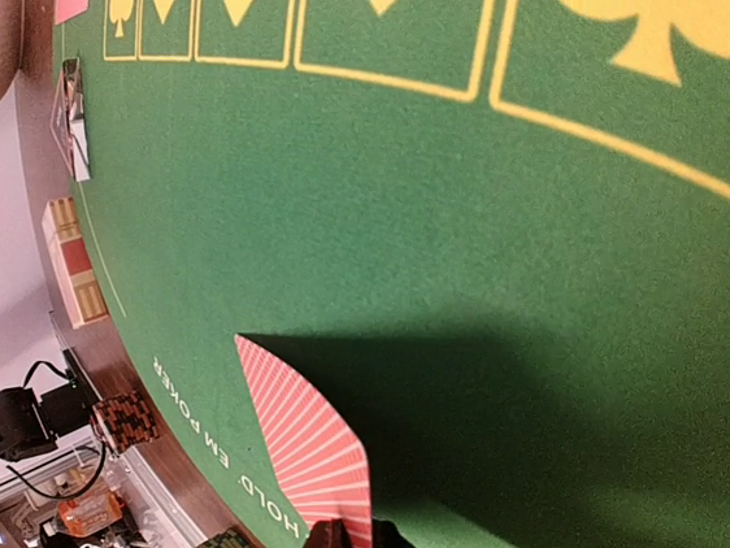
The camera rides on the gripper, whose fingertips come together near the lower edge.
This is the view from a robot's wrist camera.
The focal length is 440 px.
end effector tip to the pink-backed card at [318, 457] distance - 0.02 metres
